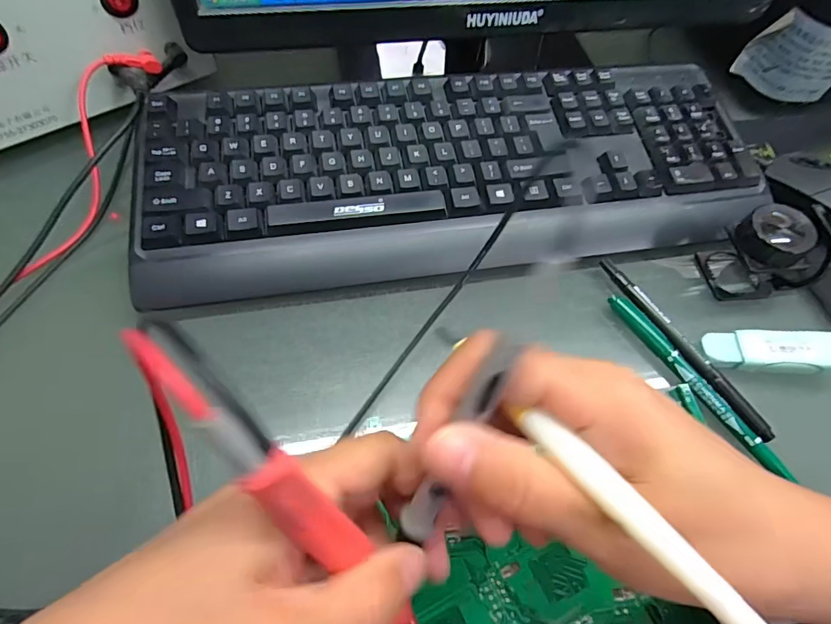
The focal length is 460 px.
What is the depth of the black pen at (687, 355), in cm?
28.6
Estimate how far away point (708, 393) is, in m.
0.27
